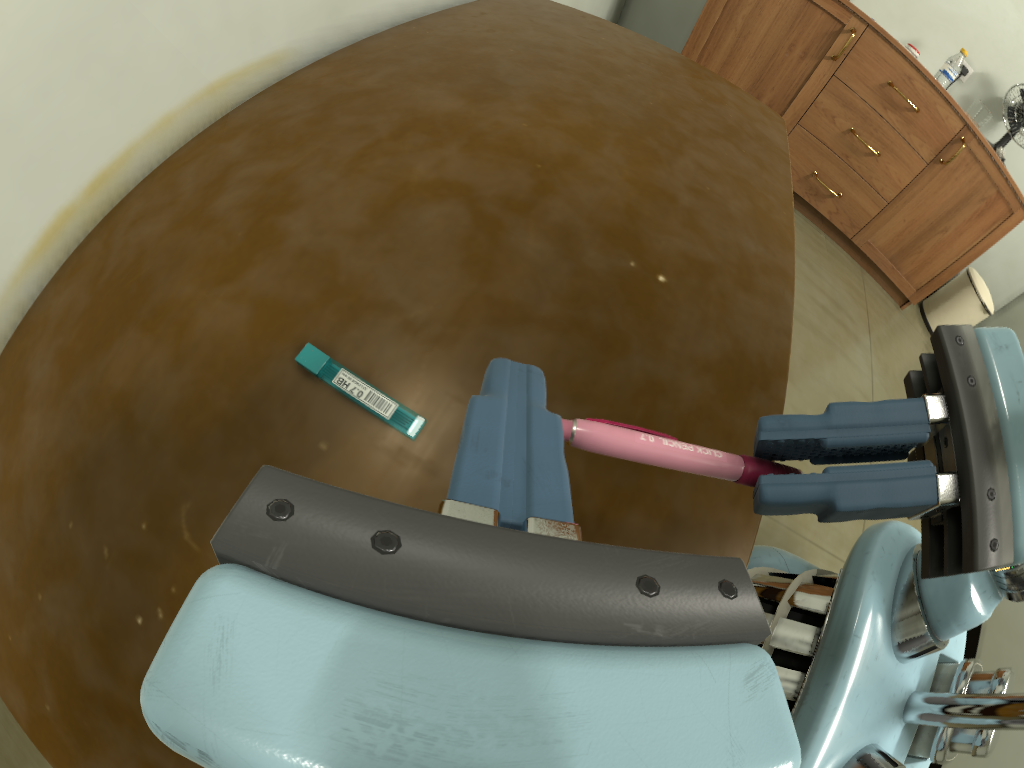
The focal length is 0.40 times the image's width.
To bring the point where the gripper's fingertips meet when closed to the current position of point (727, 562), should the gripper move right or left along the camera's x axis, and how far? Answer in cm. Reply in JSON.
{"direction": "right", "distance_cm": 4.4}

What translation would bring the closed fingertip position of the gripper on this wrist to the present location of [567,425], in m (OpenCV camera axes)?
(0.020, 0.010, -0.016)

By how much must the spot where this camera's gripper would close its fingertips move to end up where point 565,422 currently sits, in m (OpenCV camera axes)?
(0.019, 0.009, -0.016)

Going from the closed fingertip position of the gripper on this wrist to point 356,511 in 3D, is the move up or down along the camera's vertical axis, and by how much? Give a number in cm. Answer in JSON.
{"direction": "down", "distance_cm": 1.6}

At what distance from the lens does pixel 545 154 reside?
328 millimetres

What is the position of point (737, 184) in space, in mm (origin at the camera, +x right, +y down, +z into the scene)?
(256, -227, 384)

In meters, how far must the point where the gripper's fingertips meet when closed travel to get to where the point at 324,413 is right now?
0.116

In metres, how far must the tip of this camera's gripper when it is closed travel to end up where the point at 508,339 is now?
0.099

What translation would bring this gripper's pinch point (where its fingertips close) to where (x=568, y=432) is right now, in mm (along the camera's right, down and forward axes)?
(20, 12, -17)

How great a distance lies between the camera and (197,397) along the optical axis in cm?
19.6

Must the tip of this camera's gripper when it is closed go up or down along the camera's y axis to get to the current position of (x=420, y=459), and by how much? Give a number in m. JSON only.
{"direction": "down", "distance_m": 0.036}

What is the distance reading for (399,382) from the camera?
22.5 cm

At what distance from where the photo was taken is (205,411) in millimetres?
194

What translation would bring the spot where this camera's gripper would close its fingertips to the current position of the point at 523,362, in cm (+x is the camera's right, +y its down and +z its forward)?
(0.8, -1.6, 9.0)

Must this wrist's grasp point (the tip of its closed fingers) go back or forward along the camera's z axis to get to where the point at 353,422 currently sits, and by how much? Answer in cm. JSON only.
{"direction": "forward", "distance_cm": 5.8}

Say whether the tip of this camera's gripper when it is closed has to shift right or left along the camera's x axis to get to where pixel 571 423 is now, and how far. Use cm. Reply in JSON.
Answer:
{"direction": "right", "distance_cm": 2.1}

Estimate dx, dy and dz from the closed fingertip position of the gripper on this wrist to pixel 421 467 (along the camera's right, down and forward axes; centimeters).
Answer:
(-4.6, 4.0, 5.6)
